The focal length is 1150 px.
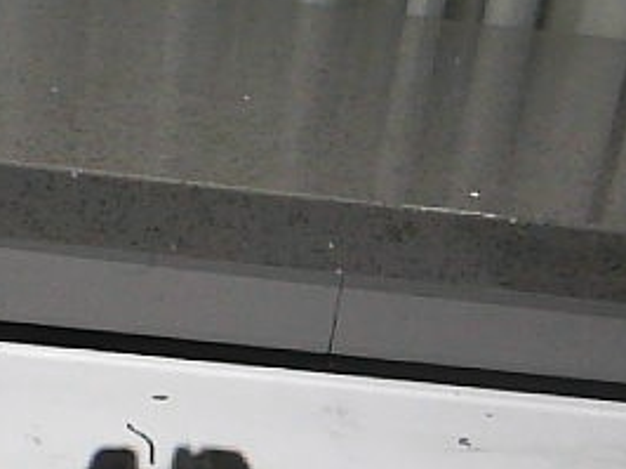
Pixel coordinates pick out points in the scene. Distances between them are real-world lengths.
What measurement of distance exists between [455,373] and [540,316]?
5.3 cm

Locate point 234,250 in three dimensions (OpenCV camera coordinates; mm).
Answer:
(-40, 8, 579)

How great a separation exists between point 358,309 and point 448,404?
0.215ft

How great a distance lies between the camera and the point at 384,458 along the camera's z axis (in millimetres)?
533

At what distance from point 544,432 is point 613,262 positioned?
3.62 inches

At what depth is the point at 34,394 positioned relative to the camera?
533 mm

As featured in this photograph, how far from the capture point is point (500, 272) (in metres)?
0.60

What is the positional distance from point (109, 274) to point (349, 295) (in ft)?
0.41

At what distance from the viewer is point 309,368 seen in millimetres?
623

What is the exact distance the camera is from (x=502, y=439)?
57.3cm

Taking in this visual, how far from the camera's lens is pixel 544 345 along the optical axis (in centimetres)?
62.5

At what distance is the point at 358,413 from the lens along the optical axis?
57.1cm

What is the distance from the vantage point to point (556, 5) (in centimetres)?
125.8

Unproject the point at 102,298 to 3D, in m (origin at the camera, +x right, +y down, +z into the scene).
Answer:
(-0.108, 0.033, 0.587)

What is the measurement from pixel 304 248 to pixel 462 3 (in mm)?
721

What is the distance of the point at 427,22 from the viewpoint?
116.9 centimetres

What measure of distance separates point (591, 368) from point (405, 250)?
128 mm

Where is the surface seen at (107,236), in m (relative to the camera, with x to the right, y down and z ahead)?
(-0.102, 0.001, 0.568)
